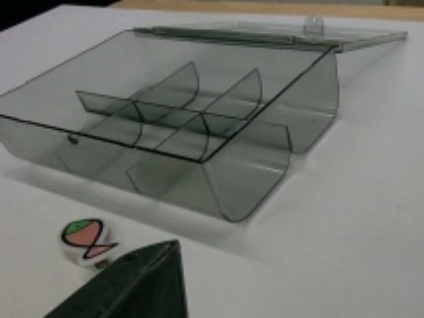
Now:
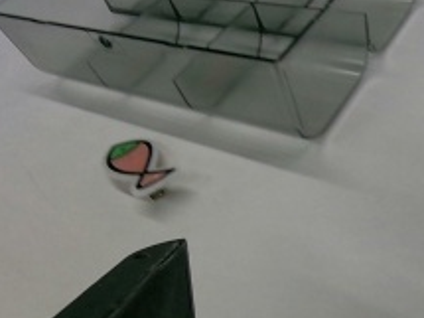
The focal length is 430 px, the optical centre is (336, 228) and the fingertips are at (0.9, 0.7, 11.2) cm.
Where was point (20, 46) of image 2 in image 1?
[1, 138]
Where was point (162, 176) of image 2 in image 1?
[107, 249]
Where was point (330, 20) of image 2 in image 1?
[255, 129]
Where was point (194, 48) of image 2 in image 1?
[143, 149]
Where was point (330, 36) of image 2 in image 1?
[256, 140]
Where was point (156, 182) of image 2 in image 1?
[101, 254]
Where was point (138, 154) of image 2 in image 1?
[90, 230]
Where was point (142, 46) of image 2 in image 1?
[103, 145]
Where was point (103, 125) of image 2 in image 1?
[63, 205]
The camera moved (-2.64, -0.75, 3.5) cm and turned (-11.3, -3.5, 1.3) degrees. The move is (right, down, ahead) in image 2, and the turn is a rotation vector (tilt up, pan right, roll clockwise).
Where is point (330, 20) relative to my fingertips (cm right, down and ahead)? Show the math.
Match in image 1: (255, 129)
Lens distortion: small
With the camera's turn undone = (255, 129) rotated by (11.3, 3.5, -1.3) degrees = (274, 37)
Disparity in x = 274 - 330 = -56 px
Pixels from centre = 274 - 336 = -62 px
Depth = (focal length * move right - pixels from centre * move ahead) / disparity = (430 * (-2.64) - (-62) * 3.5) / (-56) = (-1135.2 - (-217)) / (-56) = -918.2 / (-56) = 16.4 cm
Right of the camera = (x - centre x) * depth / focal length = (330 - 336) * 16.4 / 430 = -0.2 cm
Down from the camera = (y - centre y) * depth / focal length = (20 - 228) * 16.4 / 430 = -7.9 cm
From the fingertips = (right, down, depth) - fingertips = (-0.2, -7.9, 16.4) - (0.9, 0.7, 11.2) = (-1.1, -8.6, 5.2) cm
Would the fingertips close on that exact spot? no
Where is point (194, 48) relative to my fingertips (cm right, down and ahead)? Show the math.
Match in image 1: (143, 149)
Lens distortion: small
With the camera's turn undone = (143, 149) rotated by (11.3, 3.5, -1.3) degrees = (161, 65)
Disparity in x = 161 - 194 = -33 px
Pixels from centre = 161 - 336 = -175 px
Depth = (focal length * move right - pixels from centre * move ahead) / disparity = (430 * (-2.64) - (-175) * 3.5) / (-33) = (-1135.2 - (-612.5)) / (-33) = -522.7 / (-33) = 15.8 cm
Right of the camera = (x - centre x) * depth / focal length = (194 - 336) * 15.8 / 430 = -5.2 cm
Down from the camera = (y - centre y) * depth / focal length = (48 - 228) * 15.8 / 430 = -6.6 cm
From the fingertips = (right, down, depth) - fingertips = (-5.2, -6.6, 15.8) - (0.9, 0.7, 11.2) = (-6.1, -7.3, 4.6) cm
Would the fingertips close on that exact spot? no
